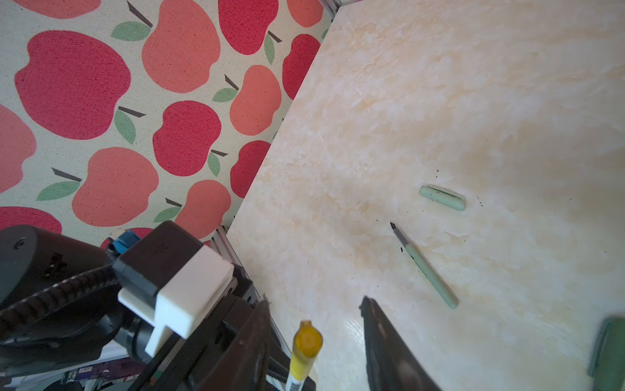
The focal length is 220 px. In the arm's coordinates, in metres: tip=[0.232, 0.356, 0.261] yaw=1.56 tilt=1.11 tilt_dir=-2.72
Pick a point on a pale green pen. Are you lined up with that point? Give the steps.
Pale green pen: pixel (430, 270)
Going straight down, the gripper lands at: (444, 307)
Error right in the picture ≈ -0.005 m
Error up in the picture ≈ 0.039 m
Picture right, in the arm's axes = (cos(yaw), sin(yaw)) = (cos(1.56), sin(1.56)) = (0.011, 1.000)
Picture up, in the arm's axes = (-sin(yaw), cos(yaw)) = (-1.000, 0.011)
Move = error right × picture right + error up × picture up = -0.005 × (0.011, 1.000) + 0.039 × (-1.000, 0.011) = (-0.039, -0.005) m
Goal = tip + move = (0.232, 0.356) + (-0.039, -0.005) = (0.193, 0.351) m
Length of the move = √((-0.039)² + (-0.005)²) = 0.039 m
Lined up (within 0.02 m)? 0.039 ≥ 0.02, so no
